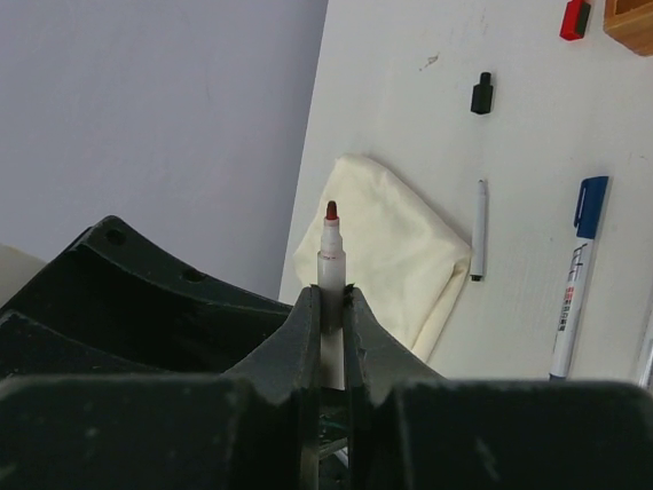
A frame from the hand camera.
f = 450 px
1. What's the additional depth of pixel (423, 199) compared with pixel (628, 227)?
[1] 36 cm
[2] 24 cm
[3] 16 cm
[3]
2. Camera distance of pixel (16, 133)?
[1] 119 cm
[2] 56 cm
[2]
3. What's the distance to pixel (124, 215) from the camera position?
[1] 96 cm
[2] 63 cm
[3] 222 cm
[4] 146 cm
[2]
